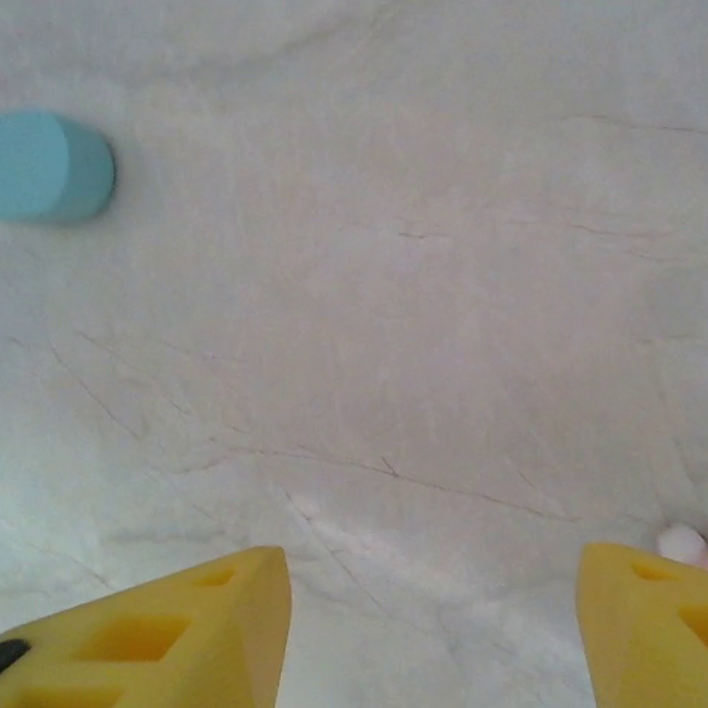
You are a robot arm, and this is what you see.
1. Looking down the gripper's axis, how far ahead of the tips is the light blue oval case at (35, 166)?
Estimated 15.6 cm.
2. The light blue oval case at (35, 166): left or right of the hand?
From what I can see, left.
